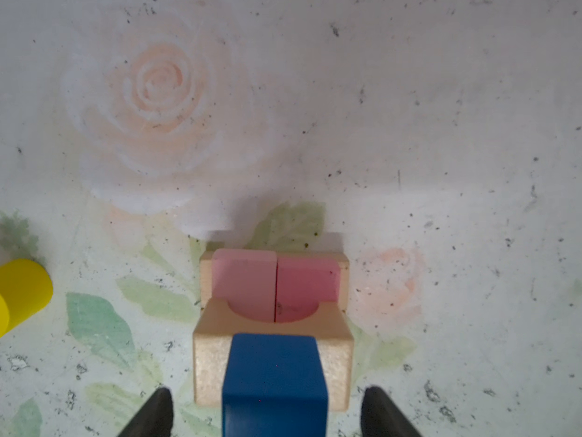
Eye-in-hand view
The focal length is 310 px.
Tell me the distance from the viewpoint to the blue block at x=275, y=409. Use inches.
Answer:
3.3
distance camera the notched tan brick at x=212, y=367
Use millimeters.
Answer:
113
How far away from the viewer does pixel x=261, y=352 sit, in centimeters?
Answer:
10.2
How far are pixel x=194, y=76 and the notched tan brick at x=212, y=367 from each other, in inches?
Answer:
4.8
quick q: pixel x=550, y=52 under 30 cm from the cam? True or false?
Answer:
True
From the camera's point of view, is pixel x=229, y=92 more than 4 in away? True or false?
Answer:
True
